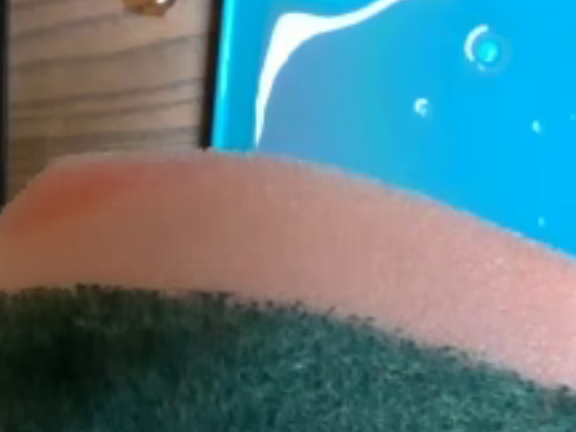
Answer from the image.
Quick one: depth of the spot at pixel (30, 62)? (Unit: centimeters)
I'd say 28.0 centimeters.
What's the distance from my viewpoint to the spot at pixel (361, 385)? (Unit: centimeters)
The depth is 6.3 centimeters.
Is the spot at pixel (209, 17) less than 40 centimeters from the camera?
yes
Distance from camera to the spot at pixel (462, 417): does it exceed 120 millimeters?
no
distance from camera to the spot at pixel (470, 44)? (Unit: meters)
0.299 meters from the camera.
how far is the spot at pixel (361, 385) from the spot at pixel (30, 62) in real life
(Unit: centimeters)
It comes to 24.2 centimeters.
